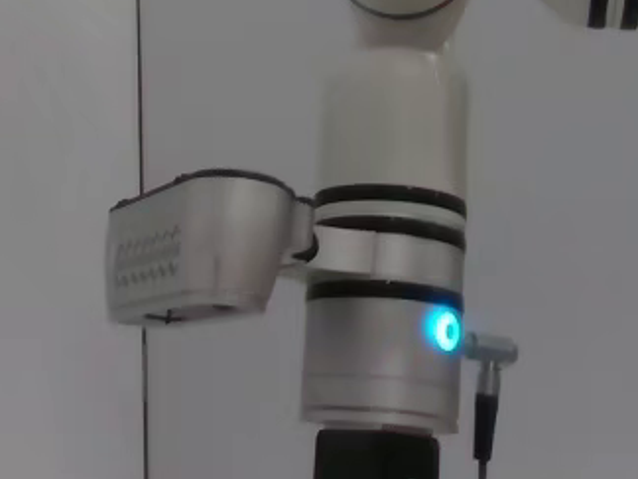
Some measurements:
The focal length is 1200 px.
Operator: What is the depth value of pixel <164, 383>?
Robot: 0.941 meters.
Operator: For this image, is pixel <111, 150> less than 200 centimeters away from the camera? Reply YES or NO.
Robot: YES.
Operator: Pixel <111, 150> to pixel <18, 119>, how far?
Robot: 0.130 meters.
